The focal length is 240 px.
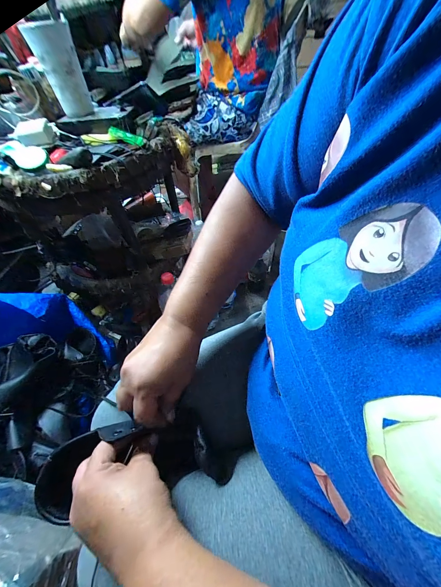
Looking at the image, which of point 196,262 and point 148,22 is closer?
point 196,262

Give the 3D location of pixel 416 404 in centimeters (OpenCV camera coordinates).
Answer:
(9.0, 5.1, 11.0)

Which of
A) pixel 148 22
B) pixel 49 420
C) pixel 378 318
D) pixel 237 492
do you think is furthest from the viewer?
pixel 148 22

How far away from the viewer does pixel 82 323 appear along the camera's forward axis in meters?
0.732

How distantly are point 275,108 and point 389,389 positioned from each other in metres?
0.984

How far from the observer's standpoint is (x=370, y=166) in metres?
0.138

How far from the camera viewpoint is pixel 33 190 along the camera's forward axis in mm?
418

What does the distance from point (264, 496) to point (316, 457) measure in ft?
0.328

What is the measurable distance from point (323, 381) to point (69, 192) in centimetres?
49.6

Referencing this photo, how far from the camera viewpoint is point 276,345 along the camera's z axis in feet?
0.704

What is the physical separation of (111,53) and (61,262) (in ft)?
3.664

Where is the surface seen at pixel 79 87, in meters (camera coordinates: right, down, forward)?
(-0.293, -0.429, 0.497)

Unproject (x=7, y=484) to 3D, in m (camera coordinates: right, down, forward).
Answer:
(-0.360, 0.323, 0.403)

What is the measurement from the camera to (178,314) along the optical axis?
0.872 feet

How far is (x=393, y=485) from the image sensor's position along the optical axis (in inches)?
4.43

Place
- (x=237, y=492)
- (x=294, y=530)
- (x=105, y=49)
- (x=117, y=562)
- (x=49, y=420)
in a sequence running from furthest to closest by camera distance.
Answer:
(x=105, y=49)
(x=49, y=420)
(x=237, y=492)
(x=294, y=530)
(x=117, y=562)

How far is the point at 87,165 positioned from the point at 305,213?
42.0 centimetres

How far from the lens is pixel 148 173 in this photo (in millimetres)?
508

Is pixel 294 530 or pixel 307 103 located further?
pixel 294 530

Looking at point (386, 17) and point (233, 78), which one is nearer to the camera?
point (386, 17)

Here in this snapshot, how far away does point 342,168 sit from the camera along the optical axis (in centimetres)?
14.5

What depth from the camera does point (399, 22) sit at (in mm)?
123

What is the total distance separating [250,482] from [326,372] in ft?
0.593
